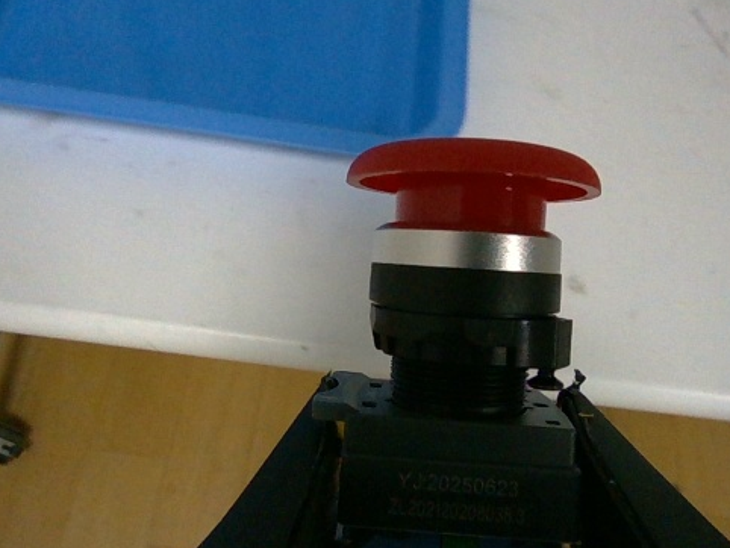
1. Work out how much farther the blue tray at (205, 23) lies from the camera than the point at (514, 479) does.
Around 0.26 m deeper.
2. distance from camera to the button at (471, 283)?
It's 0.08 m away.
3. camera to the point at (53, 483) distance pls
It's roughly 0.89 m from the lens.
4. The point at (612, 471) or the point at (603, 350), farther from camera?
Farther: the point at (603, 350)
